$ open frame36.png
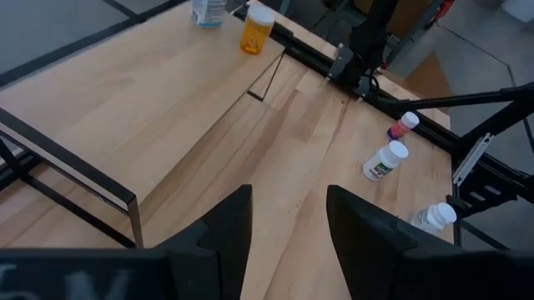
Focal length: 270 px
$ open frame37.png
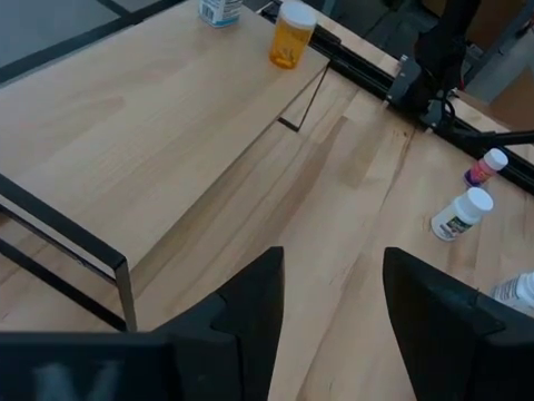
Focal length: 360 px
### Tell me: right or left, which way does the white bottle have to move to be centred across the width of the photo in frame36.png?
left

